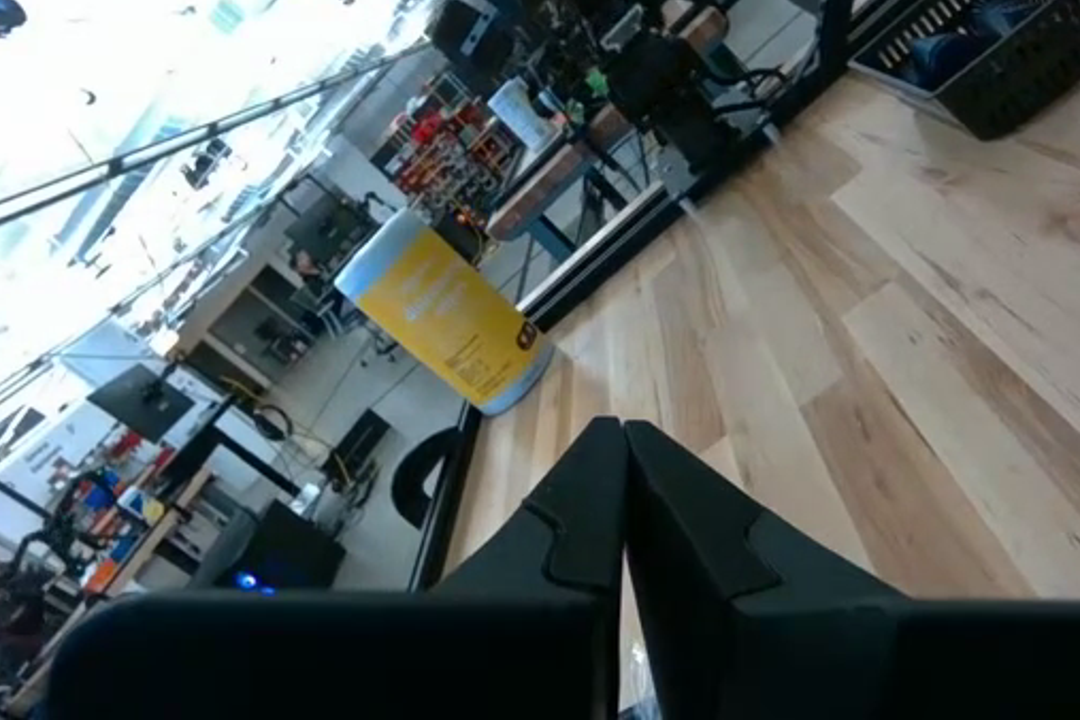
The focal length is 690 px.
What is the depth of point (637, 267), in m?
0.723
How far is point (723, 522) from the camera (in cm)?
7.1
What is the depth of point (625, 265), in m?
0.759
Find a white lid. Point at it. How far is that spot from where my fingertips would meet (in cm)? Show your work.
Where the fingertips would meet: at (625, 464), depth ≈ 11.0 cm
White lid: at (382, 254), depth ≈ 64.9 cm
Ahead = object depth - fingertip depth = 64.9 - 11.0 = 53.9 cm
Right of the fingertips ≈ -17.8 cm
Down from the fingertips ≈ -10.3 cm
Distance = sqrt(ahead^2 + right^2 + down^2) = sqrt(53.9^2 + (-17.8)^2 + (-10.3)^2) = 57.7 cm
